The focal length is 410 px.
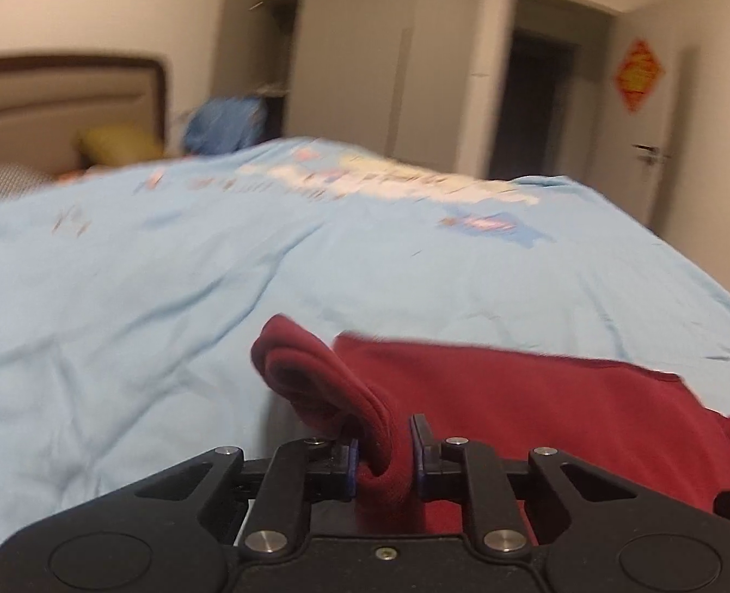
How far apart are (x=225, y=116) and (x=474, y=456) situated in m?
2.839

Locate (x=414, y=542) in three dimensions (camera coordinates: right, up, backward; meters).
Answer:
(0.008, -0.041, -0.059)

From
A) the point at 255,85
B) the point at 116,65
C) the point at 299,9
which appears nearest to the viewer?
the point at 116,65

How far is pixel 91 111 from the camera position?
1395mm

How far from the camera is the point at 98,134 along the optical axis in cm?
139.7

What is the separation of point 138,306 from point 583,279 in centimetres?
65.0

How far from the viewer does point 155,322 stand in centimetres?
35.5

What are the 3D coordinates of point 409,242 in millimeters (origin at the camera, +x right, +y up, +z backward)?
(77, 95, -703)

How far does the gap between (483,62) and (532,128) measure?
5.683ft

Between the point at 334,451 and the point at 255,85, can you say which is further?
the point at 255,85

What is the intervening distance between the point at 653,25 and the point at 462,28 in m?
1.331

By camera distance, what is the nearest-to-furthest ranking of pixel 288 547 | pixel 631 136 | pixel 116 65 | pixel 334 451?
pixel 288 547 < pixel 334 451 < pixel 116 65 < pixel 631 136

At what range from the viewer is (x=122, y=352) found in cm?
30.2

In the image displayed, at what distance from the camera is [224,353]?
336 mm

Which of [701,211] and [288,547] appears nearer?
[288,547]

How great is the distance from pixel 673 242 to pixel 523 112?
2454 mm

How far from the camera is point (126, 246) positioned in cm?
55.3

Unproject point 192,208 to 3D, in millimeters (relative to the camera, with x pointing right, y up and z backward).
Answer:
(-358, 187, -785)

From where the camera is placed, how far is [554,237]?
0.826 meters

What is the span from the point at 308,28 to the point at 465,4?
3.777ft

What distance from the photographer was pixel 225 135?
2.453 metres

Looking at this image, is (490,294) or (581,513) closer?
(581,513)

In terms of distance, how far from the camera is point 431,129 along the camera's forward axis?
272.1cm
